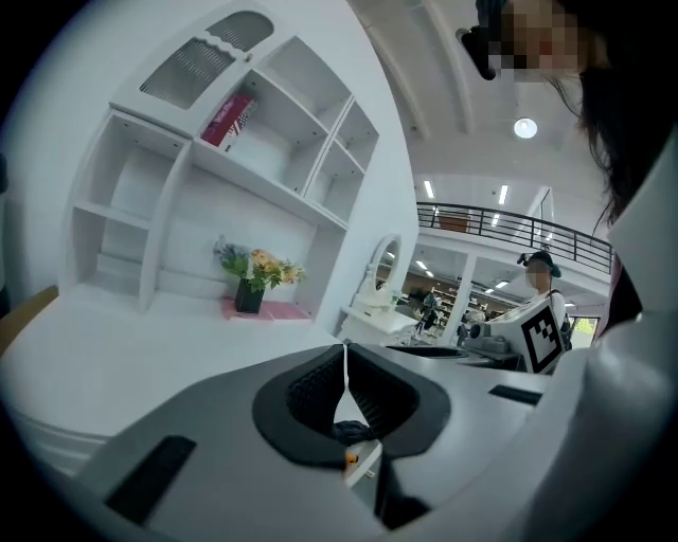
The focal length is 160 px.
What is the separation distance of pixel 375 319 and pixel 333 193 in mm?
1027

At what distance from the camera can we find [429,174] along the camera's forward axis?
4649 mm

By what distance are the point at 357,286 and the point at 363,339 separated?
47.7cm

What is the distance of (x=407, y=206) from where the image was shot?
1.902 metres

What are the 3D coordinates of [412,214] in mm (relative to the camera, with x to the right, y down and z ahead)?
(1009, -774, 2112)

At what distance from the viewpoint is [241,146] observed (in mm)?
522

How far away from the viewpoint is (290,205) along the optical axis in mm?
677

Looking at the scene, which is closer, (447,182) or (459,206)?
(459,206)

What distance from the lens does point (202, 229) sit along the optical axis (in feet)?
1.671

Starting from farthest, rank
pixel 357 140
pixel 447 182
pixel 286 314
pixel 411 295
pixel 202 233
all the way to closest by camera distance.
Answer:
pixel 411 295 → pixel 447 182 → pixel 357 140 → pixel 286 314 → pixel 202 233

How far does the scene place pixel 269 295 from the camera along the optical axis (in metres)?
0.810

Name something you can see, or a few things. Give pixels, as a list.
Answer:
- umbrella [350, 432]

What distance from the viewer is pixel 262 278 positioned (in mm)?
540

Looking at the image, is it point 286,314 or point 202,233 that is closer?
point 202,233

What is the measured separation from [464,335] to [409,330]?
1.697 metres

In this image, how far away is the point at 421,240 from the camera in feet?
13.496

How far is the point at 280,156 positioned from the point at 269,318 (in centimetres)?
76.4

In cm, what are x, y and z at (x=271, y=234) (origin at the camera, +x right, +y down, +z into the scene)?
(-34.8, -16.9, 74.6)
